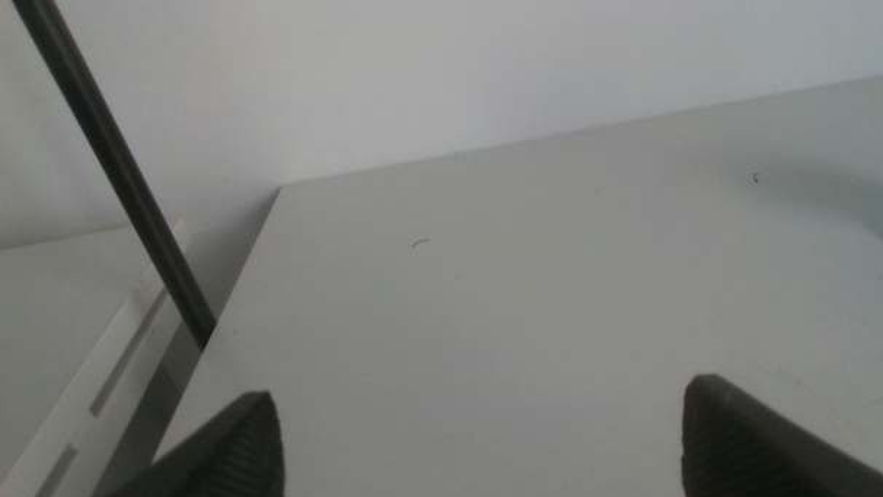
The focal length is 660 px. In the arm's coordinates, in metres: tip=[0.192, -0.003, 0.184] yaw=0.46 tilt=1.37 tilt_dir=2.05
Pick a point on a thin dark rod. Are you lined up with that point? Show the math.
Thin dark rod: pixel (118, 174)
Going straight down, the gripper lands: below the picture
Error right in the picture ≈ -0.226 m
Error up in the picture ≈ 0.294 m
Picture right, in the arm's axes = (cos(yaw), sin(yaw)) = (cos(0.46), sin(0.46)) = (0.896, 0.444)
Picture up, in the arm's axes = (-sin(yaw), cos(yaw)) = (-0.444, 0.896)
Move = error right · picture right + error up · picture up = -0.226 · (0.896, 0.444) + 0.294 · (-0.444, 0.896) = (-0.333, 0.163) m
Goal = tip + move = (0.192, -0.003) + (-0.333, 0.163) = (-0.141, 0.160) m
Distance to move = √((-0.333)² + 0.163²) = 0.371 m
Lined up (within 0.02 m)? 0.371 ≥ 0.02, so no
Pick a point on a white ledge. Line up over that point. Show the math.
White ledge: pixel (101, 370)
Going straight down, the gripper lands: below the picture
Error right in the picture ≈ -0.292 m
Error up in the picture ≈ 0.276 m
Picture right, in the arm's axes = (cos(yaw), sin(yaw)) = (cos(0.46), sin(0.46)) = (0.896, 0.444)
Picture up, in the arm's axes = (-sin(yaw), cos(yaw)) = (-0.444, 0.896)
Move = error right · picture right + error up · picture up = -0.292 · (0.896, 0.444) + 0.276 · (-0.444, 0.896) = (-0.384, 0.118) m
Goal = tip + move = (0.192, -0.003) + (-0.384, 0.118) = (-0.192, 0.115) m
Distance to move = √((-0.384)² + 0.118²) = 0.402 m
Lined up to begin with (within 0.02 m)? 0.402 ≥ 0.02, so no
